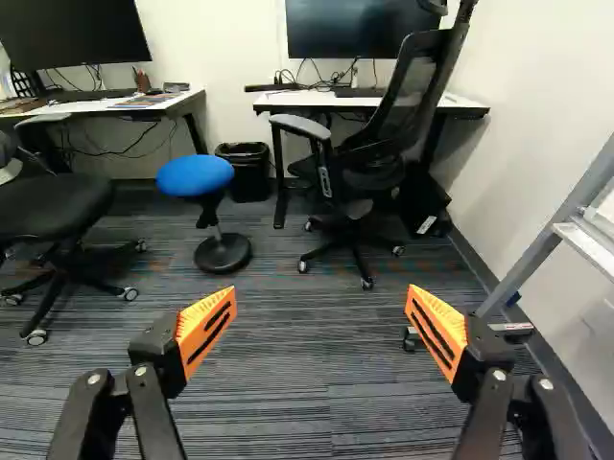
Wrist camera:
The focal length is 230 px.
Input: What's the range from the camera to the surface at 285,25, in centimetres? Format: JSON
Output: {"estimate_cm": 138.1}
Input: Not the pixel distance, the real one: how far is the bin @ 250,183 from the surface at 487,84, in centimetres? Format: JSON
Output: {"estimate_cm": 162.0}
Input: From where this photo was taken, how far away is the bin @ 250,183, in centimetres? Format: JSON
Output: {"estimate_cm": 180.7}
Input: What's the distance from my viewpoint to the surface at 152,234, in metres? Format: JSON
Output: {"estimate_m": 1.584}
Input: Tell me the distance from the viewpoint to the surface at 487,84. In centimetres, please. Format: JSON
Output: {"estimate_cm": 122.6}
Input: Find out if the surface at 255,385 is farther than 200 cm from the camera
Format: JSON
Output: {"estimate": false}
